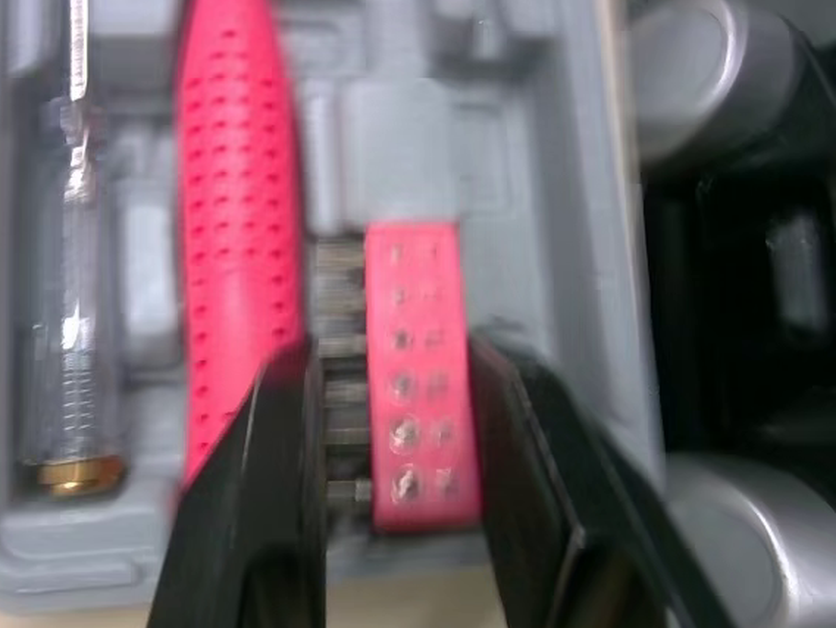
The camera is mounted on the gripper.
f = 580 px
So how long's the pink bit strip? 5 cm
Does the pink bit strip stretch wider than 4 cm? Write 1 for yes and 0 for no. 0
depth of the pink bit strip 9 cm
